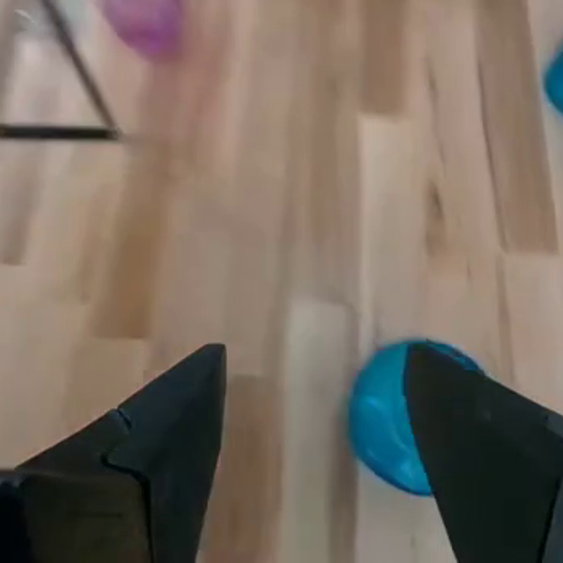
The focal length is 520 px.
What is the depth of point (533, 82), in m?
0.391
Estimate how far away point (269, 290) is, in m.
0.338
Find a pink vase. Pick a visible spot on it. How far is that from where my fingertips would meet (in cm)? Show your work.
Where the fingertips would meet: at (323, 369), depth ≈ 11.0 cm
Pink vase: at (155, 29), depth ≈ 38.3 cm
Forward = object depth − fingertip depth = 38.3 − 11.0 = 27.3 cm
Right of the fingertips ≈ -9.9 cm
Down from the fingertips ≈ -20.3 cm
Total distance = √(forward² + right² + down²) = √(27.3² + (-9.9)² + (-20.3)²) = 35.4 cm
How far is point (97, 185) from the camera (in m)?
0.364
